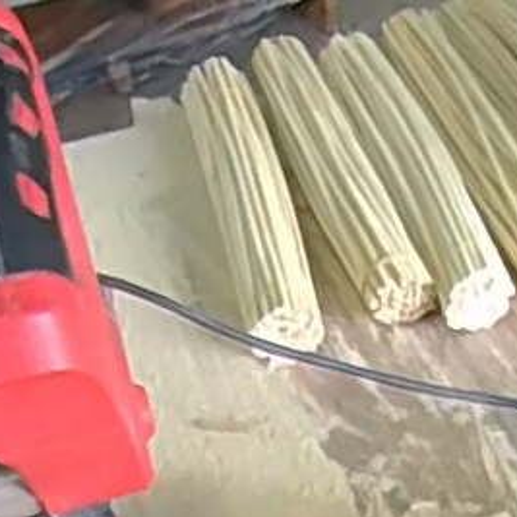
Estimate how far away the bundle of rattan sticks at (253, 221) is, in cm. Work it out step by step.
Edges: (211, 57), (294, 347)
Physical span ≈ 26.9 cm
Span in pixels = √((294 - 211)² + (347 - 57)²) = 302 px
Focal length ≈ 1180 px
Distance = focal length × physical span / span in pixels = 1180 × 26.9 / 302 = 105.1 cm
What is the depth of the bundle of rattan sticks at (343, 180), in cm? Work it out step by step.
Edges: (261, 43), (415, 321)
Physical span ≈ 28.9 cm
Span in pixels = √((415 - 261)² + (321 - 43)²) = 318 px
Distance = focal length × physical span / span in pixels = 1180 × 28.9 / 318 = 107.2 cm
